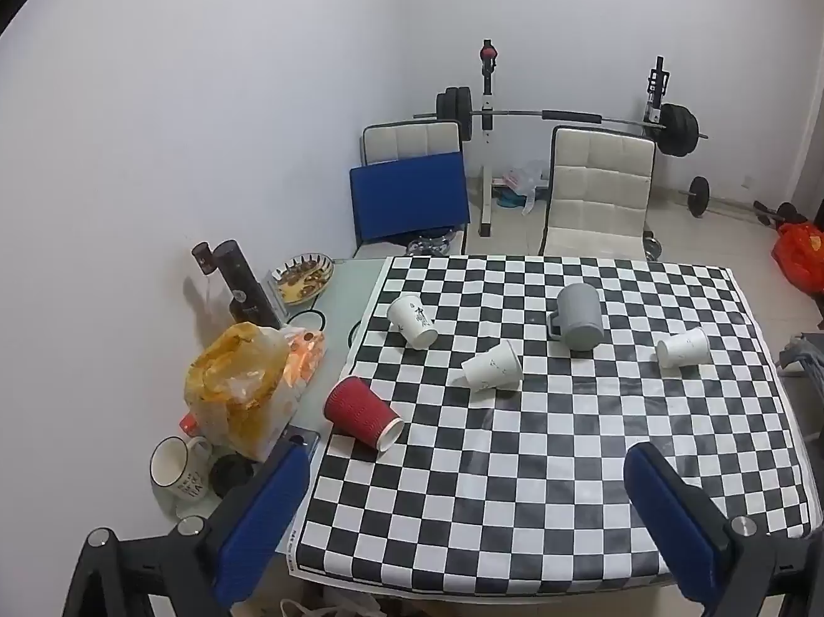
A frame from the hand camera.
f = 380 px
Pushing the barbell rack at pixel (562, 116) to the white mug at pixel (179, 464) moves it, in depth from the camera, closer
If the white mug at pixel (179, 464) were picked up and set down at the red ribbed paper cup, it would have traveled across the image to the right.
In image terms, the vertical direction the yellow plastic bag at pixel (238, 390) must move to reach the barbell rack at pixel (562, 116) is up.
